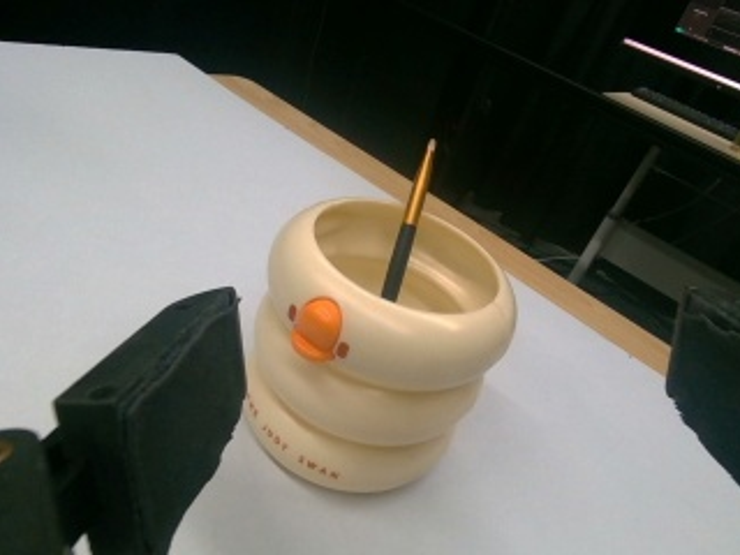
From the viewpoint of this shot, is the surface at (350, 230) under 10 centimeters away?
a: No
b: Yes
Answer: a
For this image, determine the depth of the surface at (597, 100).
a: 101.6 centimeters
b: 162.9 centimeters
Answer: a
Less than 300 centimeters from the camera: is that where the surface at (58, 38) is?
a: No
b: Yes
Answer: b
